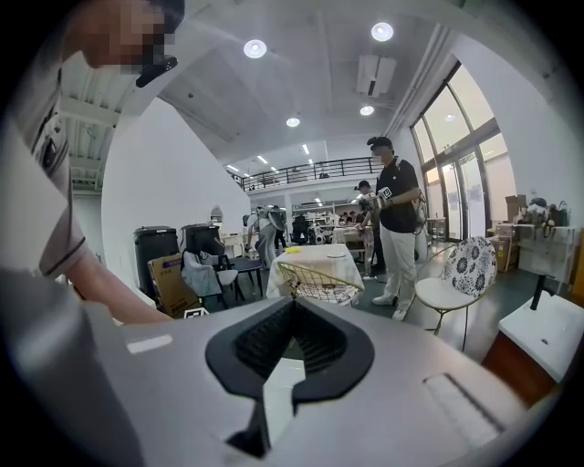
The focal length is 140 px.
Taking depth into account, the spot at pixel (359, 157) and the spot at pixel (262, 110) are 4.59 metres apart.
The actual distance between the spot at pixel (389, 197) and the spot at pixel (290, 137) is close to 6.45 metres.
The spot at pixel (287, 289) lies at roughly 1.14 metres from the camera.
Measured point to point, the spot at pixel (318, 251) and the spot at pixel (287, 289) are 0.45 metres apart.
